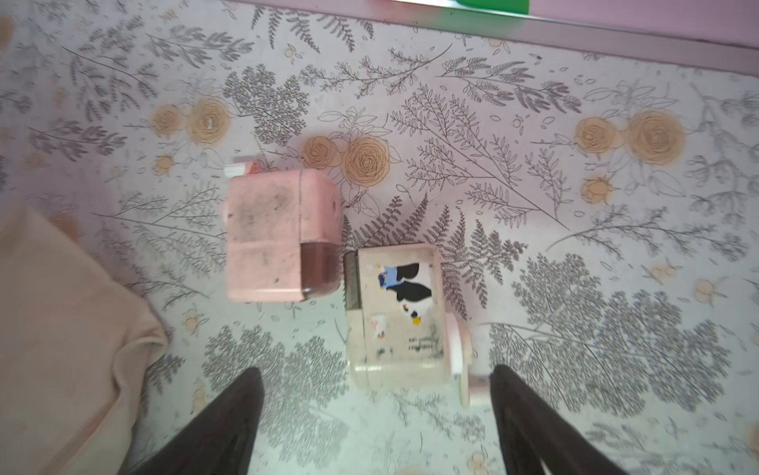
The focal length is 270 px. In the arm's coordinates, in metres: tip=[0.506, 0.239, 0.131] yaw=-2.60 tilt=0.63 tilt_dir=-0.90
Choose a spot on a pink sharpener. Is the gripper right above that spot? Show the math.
Pink sharpener: at (279, 238)
Going straight down, the gripper lands at: (387, 342)
Gap right in the picture ≈ -0.065 m
Gap up in the picture ≈ 0.058 m
Picture right, in the arm's axes = (cos(yaw), sin(yaw)) = (cos(-2.60), sin(-2.60)) = (-0.857, -0.516)
Picture up, in the arm's axes = (-sin(yaw), cos(yaw)) = (0.516, -0.857)
Move = gap right × picture right + gap up × picture up = -0.065 × (-0.857, -0.516) + 0.058 × (0.516, -0.857) = (0.086, -0.016) m
Target = tip + move = (0.506, 0.239) + (0.086, -0.016) = (0.592, 0.223) m
Distance to move = √(0.086² + (-0.016)²) = 0.087 m
Lined up (within 0.02 m)? 0.087 ≥ 0.02, so no
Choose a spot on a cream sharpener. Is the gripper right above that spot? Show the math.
Cream sharpener: at (394, 317)
Going straight down, the gripper lands at: (387, 342)
Gap right in the picture ≈ 0.004 m
Gap up in the picture ≈ 0.014 m
Picture right, in the arm's axes = (cos(yaw), sin(yaw)) = (cos(-2.60), sin(-2.60)) = (-0.857, -0.516)
Picture up, in the arm's axes = (-sin(yaw), cos(yaw)) = (0.516, -0.857)
Move = gap right × picture right + gap up × picture up = 0.004 × (-0.857, -0.516) + 0.014 × (0.516, -0.857) = (0.004, -0.014) m
Target = tip + move = (0.506, 0.239) + (0.004, -0.014) = (0.510, 0.225) m
Distance to move = √(0.004² + (-0.014)²) = 0.015 m
Lined up (within 0.02 m)? 0.015 < 0.02, so yes
